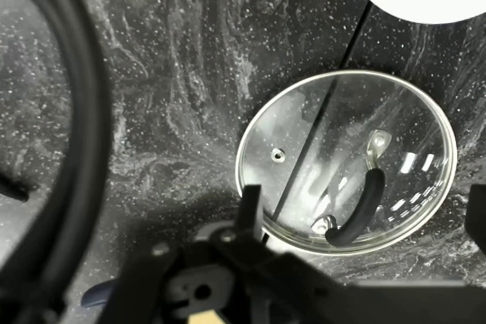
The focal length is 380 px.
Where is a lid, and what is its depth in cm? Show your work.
Location: (382, 130)
Edge pixels: (236, 162), (455, 162)
Size in the image = 455 - 236 = 219 px
Real size ~ 17.2 cm
Depth = focal length * real size / size in the image = 380 * 17.2 / 219 = 29.8 cm
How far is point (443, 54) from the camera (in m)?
0.259
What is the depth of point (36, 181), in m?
0.304
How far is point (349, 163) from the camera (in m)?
0.301
